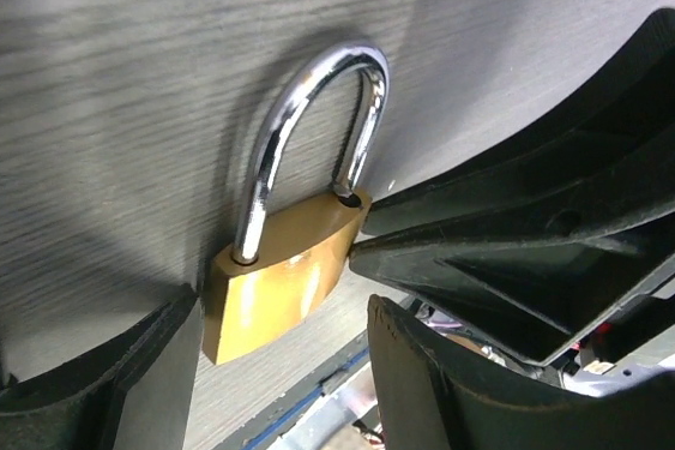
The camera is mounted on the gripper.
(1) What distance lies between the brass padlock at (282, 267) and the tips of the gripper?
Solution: roughly 11 mm
